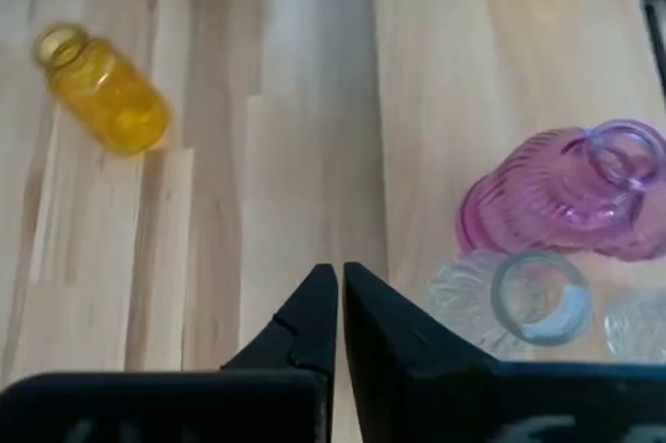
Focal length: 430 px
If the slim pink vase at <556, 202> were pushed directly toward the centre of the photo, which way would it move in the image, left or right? Left
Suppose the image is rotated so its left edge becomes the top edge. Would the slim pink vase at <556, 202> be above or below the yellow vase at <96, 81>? Below
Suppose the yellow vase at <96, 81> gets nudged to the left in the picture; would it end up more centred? No
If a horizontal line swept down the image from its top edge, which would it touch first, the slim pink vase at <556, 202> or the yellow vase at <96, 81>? The yellow vase
